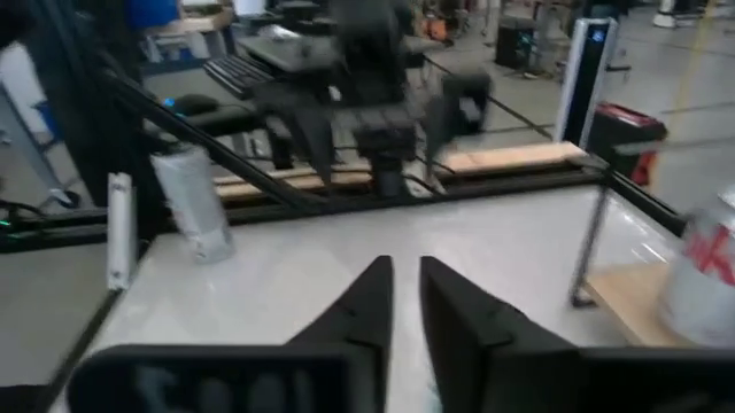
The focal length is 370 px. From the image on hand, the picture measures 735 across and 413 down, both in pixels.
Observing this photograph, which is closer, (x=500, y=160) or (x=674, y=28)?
(x=500, y=160)

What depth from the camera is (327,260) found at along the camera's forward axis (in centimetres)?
49.0

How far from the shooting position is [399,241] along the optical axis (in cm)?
51.8

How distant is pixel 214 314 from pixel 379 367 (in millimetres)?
413

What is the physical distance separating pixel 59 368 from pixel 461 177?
1.912 ft

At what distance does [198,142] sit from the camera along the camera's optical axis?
49.3cm

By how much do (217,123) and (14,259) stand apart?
449 mm

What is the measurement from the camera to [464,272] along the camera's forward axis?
0.46 meters

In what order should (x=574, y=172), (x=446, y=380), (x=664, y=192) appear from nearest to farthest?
(x=446, y=380) → (x=574, y=172) → (x=664, y=192)

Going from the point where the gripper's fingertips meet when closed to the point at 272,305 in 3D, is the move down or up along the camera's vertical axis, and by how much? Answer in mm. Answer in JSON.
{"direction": "down", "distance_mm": 94}

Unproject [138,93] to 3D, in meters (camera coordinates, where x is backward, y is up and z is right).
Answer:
(-0.465, 0.145, -0.296)

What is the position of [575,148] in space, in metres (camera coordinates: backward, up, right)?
(-0.714, 0.116, 0.392)

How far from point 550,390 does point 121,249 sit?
22.33 inches

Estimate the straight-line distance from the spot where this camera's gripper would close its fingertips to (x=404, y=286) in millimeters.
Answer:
344

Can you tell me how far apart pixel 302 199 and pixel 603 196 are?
15.41 inches

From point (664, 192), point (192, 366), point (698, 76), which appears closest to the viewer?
point (192, 366)

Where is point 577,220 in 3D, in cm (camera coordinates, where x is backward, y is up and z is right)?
(-53.4, -1.8, 29.4)

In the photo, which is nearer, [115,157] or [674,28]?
[115,157]

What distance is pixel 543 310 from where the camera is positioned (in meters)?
0.40

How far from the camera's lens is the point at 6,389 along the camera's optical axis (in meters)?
0.35

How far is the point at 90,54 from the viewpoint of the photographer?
0.44 meters

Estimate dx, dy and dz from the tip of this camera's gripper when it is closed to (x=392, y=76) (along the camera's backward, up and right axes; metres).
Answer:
(-0.190, 0.125, 0.005)

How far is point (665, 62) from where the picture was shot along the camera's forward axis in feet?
13.08

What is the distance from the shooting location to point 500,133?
117.37 inches

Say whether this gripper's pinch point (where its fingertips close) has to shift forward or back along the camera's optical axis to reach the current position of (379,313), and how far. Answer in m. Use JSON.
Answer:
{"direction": "back", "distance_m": 0.039}

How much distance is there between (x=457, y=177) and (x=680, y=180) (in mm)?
2252
